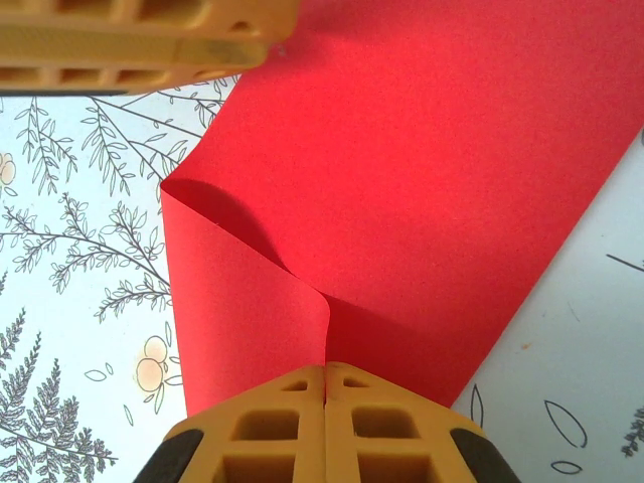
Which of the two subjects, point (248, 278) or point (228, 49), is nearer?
point (228, 49)

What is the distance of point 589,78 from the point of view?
8.2cm

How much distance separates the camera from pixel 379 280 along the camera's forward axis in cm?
9.4

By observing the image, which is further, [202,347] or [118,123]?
[118,123]

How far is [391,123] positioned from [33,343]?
140 mm

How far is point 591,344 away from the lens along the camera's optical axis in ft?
0.258

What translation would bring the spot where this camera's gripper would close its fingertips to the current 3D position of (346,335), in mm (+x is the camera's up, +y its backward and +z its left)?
(11, -2, -5)

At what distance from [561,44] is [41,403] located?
181mm

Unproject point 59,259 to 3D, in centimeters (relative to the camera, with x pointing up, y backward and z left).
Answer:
(-0.6, -13.8, 9.2)

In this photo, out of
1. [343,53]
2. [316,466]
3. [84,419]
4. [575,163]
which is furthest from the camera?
[84,419]

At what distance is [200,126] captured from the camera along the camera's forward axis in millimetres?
123

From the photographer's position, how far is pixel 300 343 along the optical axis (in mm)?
99

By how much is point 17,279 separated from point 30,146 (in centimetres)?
5.1

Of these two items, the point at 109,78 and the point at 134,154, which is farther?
the point at 134,154

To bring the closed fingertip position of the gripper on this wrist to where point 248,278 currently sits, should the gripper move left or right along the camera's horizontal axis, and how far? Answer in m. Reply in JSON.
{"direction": "left", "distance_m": 0.021}

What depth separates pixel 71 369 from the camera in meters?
0.129

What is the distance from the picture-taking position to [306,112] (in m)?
0.106

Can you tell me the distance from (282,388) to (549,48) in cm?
9.2

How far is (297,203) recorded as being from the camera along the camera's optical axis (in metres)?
0.105

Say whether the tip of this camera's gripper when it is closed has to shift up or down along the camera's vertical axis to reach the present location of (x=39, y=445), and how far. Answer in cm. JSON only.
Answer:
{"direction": "down", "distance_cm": 3.3}

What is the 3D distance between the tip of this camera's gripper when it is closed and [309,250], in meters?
0.033

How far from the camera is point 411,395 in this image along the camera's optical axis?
7.5 cm

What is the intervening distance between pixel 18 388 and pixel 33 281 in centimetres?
3.7

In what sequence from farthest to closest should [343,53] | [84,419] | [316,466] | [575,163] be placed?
[84,419], [343,53], [575,163], [316,466]

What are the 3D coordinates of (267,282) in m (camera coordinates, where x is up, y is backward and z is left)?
(-0.011, -0.105, 0.015)

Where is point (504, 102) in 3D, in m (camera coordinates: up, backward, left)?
(0.031, -0.087, -0.040)
